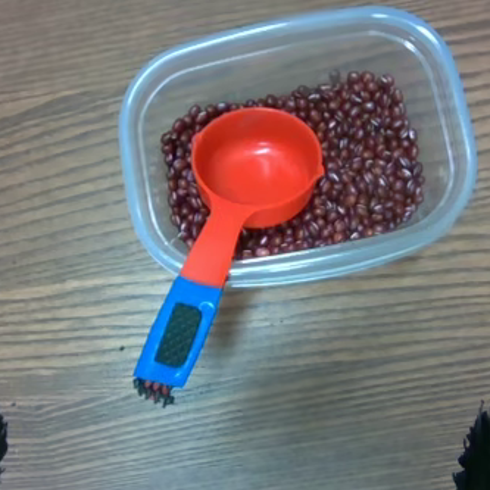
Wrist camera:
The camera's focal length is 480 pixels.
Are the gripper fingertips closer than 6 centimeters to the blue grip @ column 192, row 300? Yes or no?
no
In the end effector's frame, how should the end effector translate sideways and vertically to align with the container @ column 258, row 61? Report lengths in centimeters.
right 0.8 centimeters, then up 6.3 centimeters
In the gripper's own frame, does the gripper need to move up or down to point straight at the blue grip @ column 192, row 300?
down
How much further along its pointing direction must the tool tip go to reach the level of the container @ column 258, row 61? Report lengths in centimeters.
18.4 centimeters
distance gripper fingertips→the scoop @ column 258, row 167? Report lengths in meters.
0.187 meters
